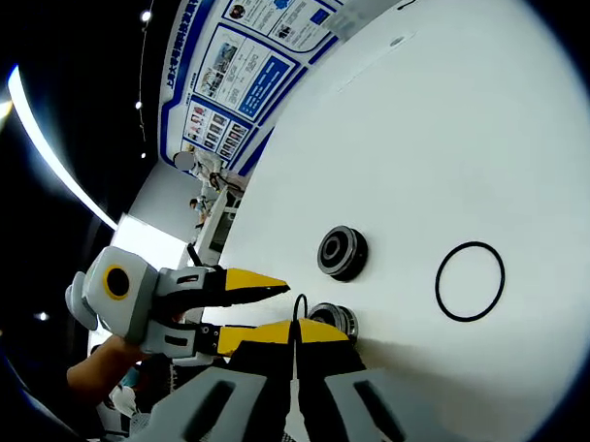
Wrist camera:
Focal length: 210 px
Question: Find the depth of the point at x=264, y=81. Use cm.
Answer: 199.4 centimetres

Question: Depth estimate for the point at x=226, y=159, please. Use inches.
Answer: 136.1 inches

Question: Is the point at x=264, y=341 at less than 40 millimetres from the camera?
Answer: no

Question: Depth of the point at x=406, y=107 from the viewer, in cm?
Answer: 17.7 centimetres

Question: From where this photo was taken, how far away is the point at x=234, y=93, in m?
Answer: 2.191 metres

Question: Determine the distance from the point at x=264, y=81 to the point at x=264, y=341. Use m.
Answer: 2.582 metres

